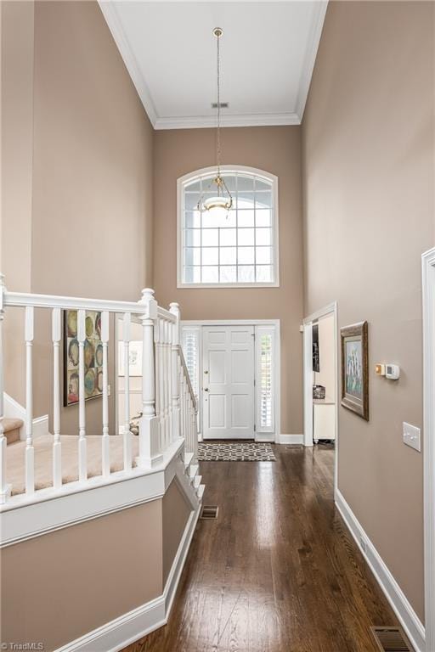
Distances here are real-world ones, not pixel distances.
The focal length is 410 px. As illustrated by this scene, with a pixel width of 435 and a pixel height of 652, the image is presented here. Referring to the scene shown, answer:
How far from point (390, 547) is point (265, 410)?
4.37 metres

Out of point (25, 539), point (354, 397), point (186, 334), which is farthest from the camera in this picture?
point (186, 334)

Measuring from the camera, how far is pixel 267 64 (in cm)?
575

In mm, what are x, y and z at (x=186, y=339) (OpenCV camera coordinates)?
(-533, 226, 7109)

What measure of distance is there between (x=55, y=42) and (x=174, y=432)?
11.0 feet

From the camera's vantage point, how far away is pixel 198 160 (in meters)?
7.09

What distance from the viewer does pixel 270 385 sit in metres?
7.00

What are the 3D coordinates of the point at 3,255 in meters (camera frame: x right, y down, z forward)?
(-1.54, -0.50, 2.97)

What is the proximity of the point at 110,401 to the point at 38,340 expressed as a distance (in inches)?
72.5

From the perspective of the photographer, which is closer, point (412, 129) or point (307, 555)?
point (412, 129)

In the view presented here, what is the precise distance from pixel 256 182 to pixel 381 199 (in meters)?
4.63

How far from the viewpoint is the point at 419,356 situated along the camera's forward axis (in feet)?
7.27

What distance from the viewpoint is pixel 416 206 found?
7.32 feet

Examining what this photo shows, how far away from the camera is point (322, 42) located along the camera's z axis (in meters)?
4.96

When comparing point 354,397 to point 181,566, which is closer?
point 181,566

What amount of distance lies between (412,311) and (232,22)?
15.0 feet

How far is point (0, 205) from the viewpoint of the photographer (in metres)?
2.96

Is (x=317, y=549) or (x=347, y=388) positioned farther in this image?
(x=347, y=388)

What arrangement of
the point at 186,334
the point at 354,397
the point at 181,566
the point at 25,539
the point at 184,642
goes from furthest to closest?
the point at 186,334 → the point at 354,397 → the point at 181,566 → the point at 184,642 → the point at 25,539

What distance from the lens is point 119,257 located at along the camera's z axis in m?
5.17

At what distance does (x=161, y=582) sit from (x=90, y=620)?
1.34ft

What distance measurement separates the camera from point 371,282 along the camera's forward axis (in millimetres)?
3059

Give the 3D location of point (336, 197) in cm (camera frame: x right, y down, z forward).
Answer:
(123, -133, 429)
